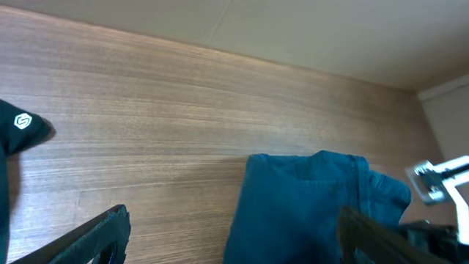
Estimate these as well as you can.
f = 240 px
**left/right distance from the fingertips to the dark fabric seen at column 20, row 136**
Left by 10.5 inches

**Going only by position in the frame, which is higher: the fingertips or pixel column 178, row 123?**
Pixel column 178, row 123

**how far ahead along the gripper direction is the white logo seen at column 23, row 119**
About 7.9 inches

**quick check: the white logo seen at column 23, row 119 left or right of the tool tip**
Left

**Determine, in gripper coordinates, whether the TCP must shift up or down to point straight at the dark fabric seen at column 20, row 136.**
Down

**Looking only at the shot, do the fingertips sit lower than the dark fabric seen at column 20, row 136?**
Yes

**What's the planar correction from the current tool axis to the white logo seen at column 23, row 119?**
Left by 10.5 inches and down by 1.7 inches

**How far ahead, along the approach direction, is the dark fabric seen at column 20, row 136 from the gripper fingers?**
About 7.5 inches

